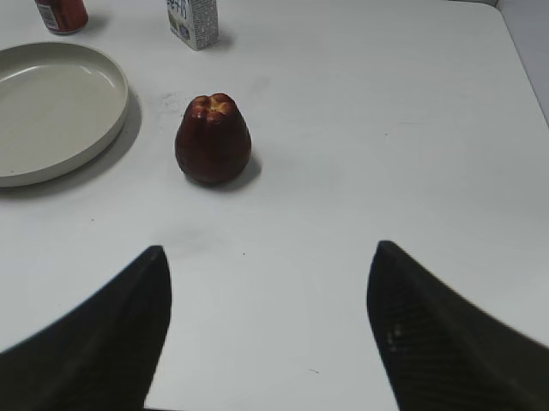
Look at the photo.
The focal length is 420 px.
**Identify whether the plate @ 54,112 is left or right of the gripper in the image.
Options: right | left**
left

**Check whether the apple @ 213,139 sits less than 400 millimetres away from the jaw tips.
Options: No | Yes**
Yes

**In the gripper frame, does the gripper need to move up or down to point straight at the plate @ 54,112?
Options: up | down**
down

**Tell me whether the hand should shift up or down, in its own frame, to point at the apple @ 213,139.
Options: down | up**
down

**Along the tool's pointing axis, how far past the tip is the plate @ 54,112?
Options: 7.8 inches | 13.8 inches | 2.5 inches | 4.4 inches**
13.8 inches

